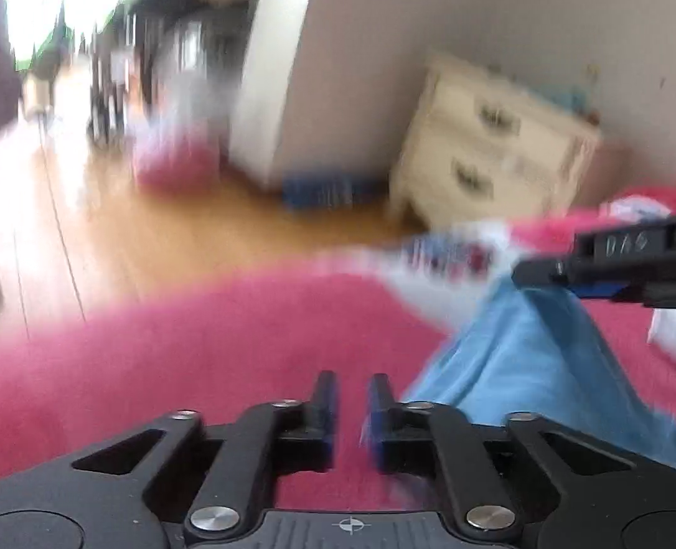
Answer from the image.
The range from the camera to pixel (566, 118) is 93.1 centimeters.
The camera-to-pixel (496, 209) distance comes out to 113.4 centimeters.
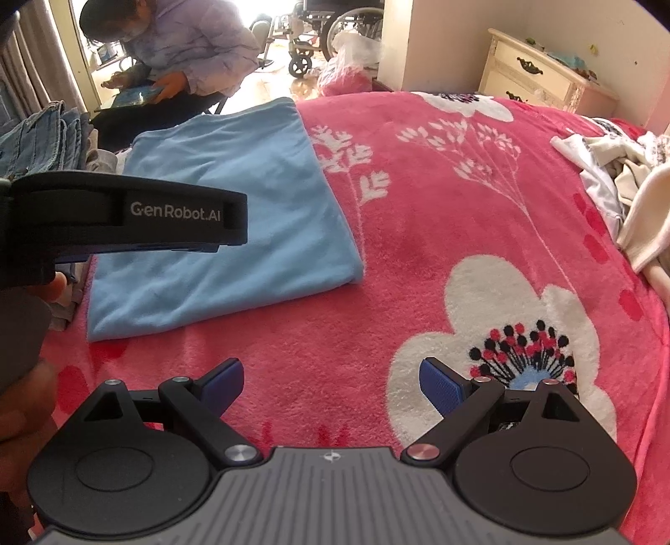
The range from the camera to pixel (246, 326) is 23.2 centimeters.
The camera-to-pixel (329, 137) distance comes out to 35.6 centimeters.
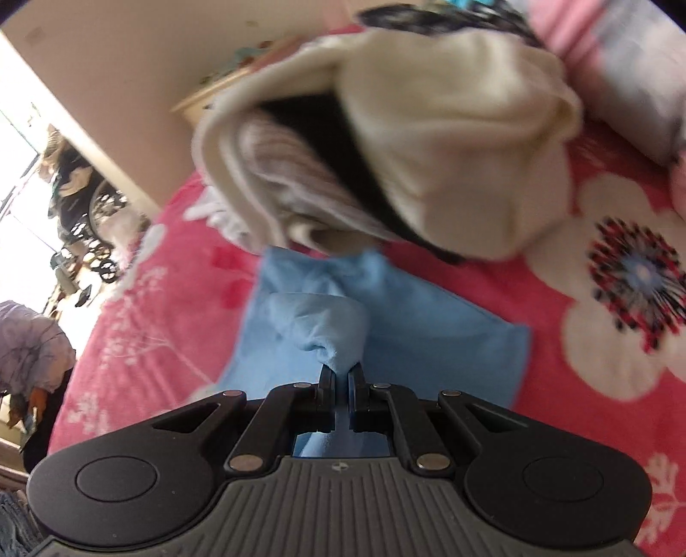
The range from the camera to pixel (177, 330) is 38.8 centimeters.
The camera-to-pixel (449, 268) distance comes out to 27.2 centimeters.
